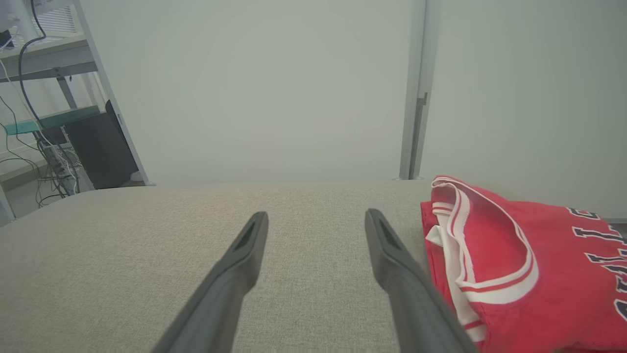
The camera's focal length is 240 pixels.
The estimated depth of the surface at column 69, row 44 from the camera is 73.9 centimetres.
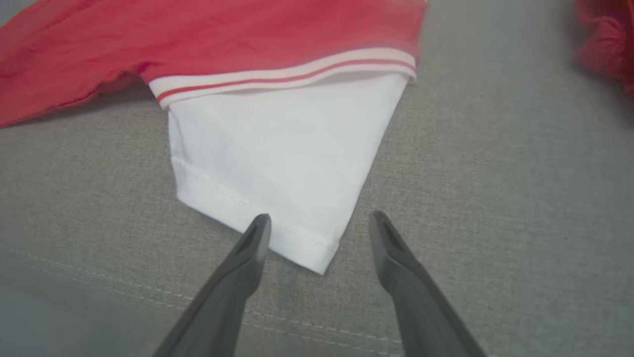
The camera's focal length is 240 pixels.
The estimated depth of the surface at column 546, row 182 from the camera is 12.3 centimetres.
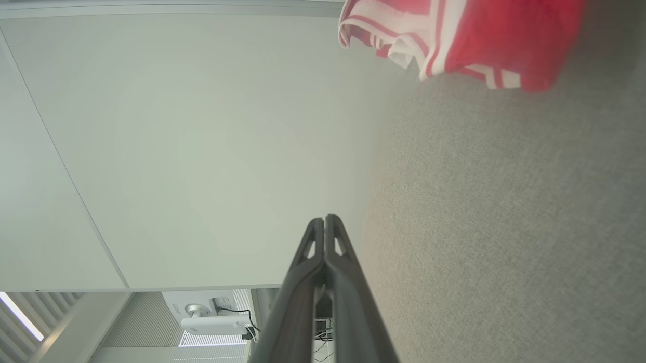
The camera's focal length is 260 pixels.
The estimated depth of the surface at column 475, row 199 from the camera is 18.8 centimetres.
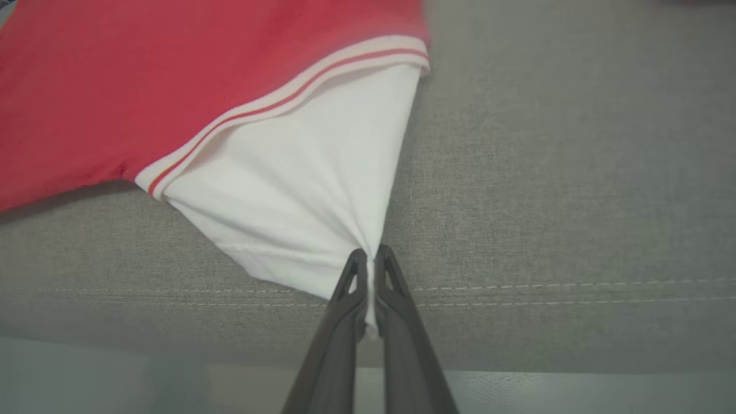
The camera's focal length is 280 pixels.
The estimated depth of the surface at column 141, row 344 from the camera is 15.7 centimetres.
